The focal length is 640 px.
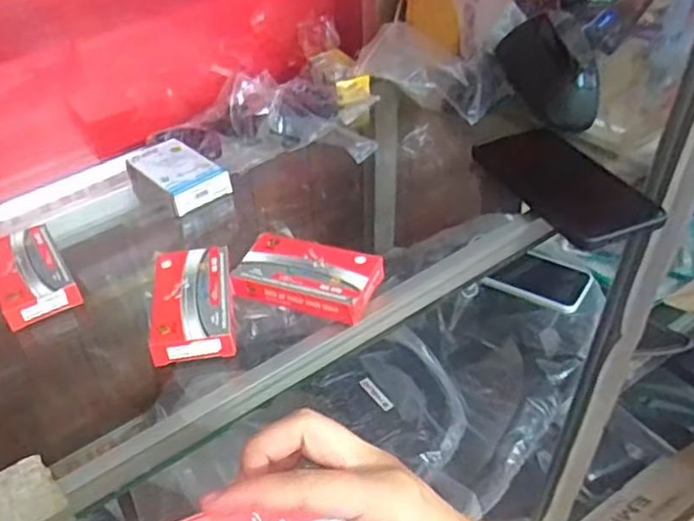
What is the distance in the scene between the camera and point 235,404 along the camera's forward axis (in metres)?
0.445

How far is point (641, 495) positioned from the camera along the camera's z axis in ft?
3.294

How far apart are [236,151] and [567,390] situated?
0.448 m

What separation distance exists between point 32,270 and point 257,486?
30.9cm

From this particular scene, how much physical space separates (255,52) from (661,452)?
959 mm

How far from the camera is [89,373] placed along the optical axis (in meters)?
0.823

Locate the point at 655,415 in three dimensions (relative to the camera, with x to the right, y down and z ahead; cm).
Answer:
(54.5, 28.0, 118.4)

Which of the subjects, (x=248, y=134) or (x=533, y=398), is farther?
(x=533, y=398)

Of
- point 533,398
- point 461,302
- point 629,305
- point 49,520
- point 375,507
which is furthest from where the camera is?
point 461,302

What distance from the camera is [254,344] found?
82.5 cm

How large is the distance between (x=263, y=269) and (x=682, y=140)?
334 mm

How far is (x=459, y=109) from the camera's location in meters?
0.667

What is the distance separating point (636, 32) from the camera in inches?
31.65

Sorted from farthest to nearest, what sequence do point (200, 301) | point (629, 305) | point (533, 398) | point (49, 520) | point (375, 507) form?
point (533, 398) → point (629, 305) → point (200, 301) → point (49, 520) → point (375, 507)

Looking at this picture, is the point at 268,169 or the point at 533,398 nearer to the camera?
the point at 533,398

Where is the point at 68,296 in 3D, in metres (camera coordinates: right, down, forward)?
(-0.214, 0.028, 0.471)

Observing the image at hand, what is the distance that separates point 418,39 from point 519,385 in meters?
0.414

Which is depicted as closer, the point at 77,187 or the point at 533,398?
the point at 77,187

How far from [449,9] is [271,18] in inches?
9.20

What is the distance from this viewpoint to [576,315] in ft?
2.690

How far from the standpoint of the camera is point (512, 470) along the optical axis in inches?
27.69

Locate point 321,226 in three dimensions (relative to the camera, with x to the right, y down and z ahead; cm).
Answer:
(-4.0, -4.6, 92.8)

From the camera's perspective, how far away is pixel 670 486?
1010 millimetres
